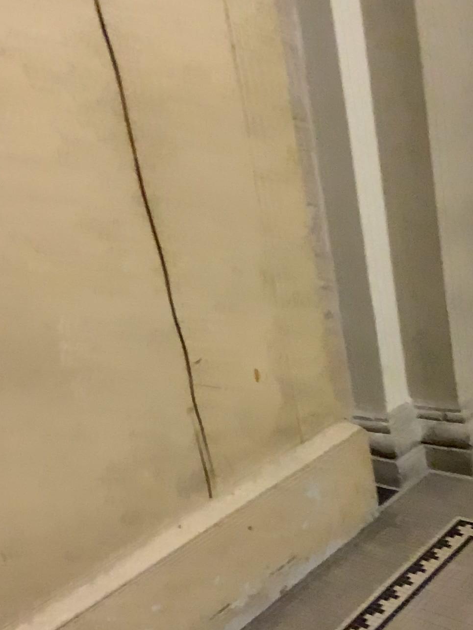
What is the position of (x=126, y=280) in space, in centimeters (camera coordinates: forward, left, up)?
(206, 29, 9)

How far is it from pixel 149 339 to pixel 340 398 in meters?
0.91

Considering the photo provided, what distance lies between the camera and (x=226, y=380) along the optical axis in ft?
7.66

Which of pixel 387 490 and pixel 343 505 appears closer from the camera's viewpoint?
pixel 343 505

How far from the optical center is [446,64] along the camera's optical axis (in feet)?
9.62

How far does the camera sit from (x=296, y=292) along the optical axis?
2528mm

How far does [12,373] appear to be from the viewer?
183 cm

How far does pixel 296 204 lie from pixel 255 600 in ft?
4.08

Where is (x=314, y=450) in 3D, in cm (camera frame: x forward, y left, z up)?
(256, -26, -45)

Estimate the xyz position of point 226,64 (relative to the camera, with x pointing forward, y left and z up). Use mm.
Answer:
(2297, 29, 724)

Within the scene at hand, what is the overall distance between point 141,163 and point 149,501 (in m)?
0.91

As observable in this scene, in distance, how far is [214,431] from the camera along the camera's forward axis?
2307 millimetres

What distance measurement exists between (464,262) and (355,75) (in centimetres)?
84

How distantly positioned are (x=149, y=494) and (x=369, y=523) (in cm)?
98

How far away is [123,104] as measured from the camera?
2.04m

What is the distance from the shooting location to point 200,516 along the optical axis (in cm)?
223

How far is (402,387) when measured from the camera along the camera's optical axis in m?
3.11

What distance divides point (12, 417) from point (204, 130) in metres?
0.96

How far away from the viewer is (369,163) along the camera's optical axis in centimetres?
294
